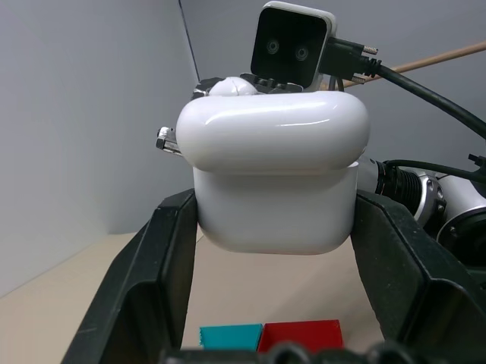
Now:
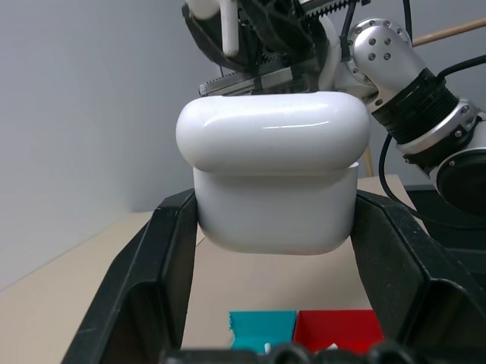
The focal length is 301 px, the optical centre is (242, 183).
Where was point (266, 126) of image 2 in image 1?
moved
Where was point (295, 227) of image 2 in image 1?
moved
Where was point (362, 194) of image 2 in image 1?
on the gripper
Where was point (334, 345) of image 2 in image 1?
hidden
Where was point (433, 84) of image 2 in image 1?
moved
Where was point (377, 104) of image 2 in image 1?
hidden
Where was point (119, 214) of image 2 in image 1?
[97, 236]
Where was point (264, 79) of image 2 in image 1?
hidden
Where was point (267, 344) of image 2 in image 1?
hidden
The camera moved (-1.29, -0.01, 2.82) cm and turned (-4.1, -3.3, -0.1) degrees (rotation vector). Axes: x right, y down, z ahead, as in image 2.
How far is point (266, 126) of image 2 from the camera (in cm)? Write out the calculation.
Same point in image 1: it moved, so can't triangulate
Depth ≈ 7.2 cm
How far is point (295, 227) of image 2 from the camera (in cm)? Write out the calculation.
Same point in image 1: it moved, so can't triangulate
Depth ≈ 8.9 cm
